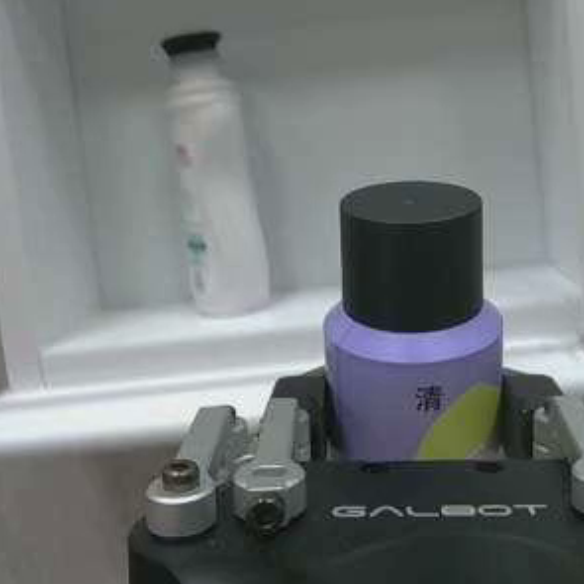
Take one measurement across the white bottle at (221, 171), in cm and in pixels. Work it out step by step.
Actual size: about 3.6 cm
Edges: (179, 177), (248, 168)
Size in pixels = sqrt((248 - 179)^2 + (177 - 168)^2) = 70 px
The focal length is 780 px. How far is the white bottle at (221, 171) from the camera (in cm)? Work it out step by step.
Depth = focal length * actual size / size in pixels = 780 * 3.6 / 70 = 40.1 cm
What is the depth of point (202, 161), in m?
0.401
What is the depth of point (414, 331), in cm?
18.3
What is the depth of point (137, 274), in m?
0.466
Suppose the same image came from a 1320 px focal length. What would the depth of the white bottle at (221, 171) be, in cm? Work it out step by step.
Depth = focal length * actual size / size in pixels = 1320 * 3.6 / 70 = 67.9 cm
